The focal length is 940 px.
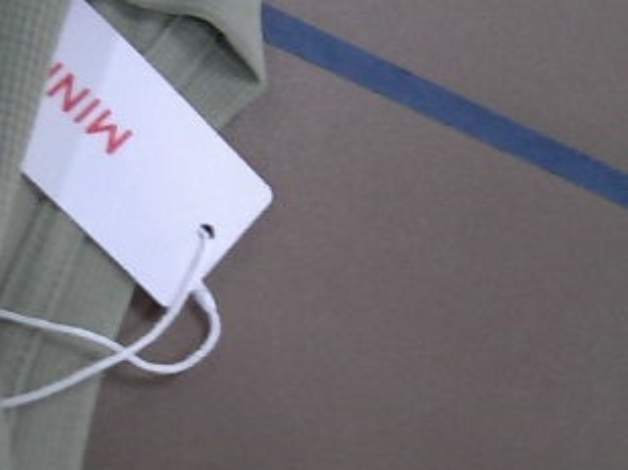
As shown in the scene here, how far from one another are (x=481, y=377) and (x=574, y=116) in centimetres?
8.5

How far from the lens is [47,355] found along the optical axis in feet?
0.598

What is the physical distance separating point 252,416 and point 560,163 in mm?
119

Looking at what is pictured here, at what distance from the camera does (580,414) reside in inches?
9.76

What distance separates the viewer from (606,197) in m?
0.274

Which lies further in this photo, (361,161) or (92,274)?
(361,161)

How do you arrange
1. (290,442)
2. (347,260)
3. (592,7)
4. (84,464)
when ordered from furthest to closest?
1. (592,7)
2. (347,260)
3. (290,442)
4. (84,464)

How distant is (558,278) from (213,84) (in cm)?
10.6

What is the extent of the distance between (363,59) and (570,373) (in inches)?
3.82

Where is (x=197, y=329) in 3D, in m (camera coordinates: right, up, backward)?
(-0.026, -0.021, -0.204)

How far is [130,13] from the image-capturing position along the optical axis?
0.218 m

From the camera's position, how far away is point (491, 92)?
0.265 metres

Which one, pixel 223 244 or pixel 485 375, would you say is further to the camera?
pixel 485 375

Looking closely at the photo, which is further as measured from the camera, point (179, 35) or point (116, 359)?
point (179, 35)

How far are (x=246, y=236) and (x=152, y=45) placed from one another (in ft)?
0.160

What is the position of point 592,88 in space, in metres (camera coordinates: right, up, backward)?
(0.079, 0.041, -0.284)

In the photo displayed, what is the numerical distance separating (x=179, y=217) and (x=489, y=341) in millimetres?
87

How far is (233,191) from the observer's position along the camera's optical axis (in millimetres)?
216

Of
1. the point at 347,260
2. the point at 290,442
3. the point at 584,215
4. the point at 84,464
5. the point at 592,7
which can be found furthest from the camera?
the point at 592,7

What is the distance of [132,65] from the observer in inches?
8.39

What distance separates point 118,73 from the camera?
8.30 inches

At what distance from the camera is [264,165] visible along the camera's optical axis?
8.82 inches

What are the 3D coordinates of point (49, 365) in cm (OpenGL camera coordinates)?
(-5.3, -2.6, -18.2)
